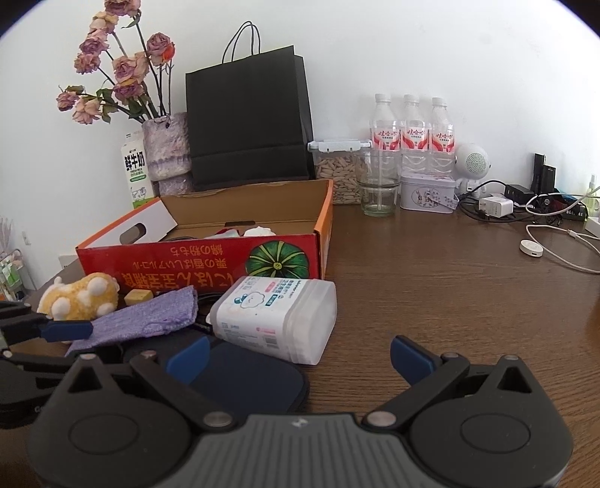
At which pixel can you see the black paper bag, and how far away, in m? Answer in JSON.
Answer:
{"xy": [248, 116], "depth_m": 0.478}

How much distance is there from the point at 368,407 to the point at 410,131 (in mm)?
525

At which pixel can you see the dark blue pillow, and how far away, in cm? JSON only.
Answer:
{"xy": [244, 370], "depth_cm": 16.3}

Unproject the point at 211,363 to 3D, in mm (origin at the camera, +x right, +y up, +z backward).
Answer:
(-58, -60, -167)

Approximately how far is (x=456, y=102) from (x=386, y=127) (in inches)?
7.65

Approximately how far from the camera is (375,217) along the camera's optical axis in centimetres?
46.2

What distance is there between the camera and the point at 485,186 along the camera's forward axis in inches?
19.97

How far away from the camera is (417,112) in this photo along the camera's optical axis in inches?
18.80

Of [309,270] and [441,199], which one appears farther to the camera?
[441,199]

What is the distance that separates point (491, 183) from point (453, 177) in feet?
0.366

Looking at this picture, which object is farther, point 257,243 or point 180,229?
point 180,229

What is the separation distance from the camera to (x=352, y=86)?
1.655ft

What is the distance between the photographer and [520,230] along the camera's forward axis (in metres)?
0.377

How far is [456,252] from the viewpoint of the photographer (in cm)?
33.0

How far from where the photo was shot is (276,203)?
45.5 centimetres

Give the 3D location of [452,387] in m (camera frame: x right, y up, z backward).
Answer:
(0.046, -0.035, -0.070)

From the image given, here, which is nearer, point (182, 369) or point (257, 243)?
point (182, 369)

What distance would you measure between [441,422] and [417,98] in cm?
61.1

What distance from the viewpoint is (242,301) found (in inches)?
8.05
